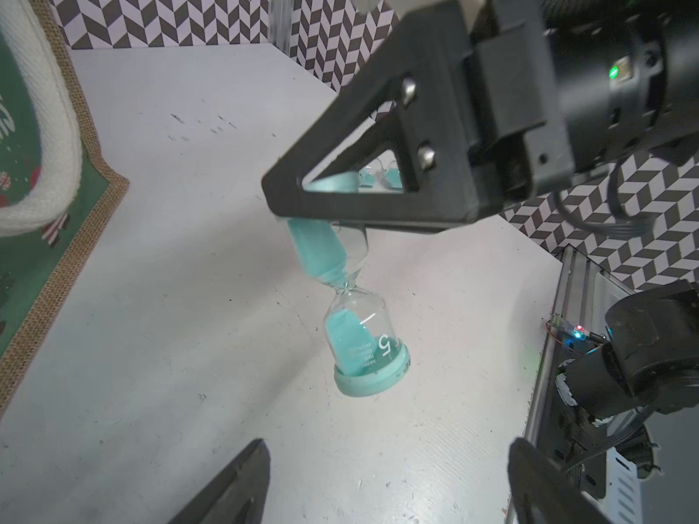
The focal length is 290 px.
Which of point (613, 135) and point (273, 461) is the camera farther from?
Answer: point (273, 461)
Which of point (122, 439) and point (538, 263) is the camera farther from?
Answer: point (538, 263)
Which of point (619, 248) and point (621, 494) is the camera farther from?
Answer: point (619, 248)
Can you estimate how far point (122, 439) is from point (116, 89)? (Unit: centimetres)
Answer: 42.2
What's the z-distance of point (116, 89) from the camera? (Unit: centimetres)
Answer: 42.2
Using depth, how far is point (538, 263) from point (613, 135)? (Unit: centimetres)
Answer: 44.5
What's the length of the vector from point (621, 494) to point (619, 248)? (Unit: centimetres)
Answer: 41.0
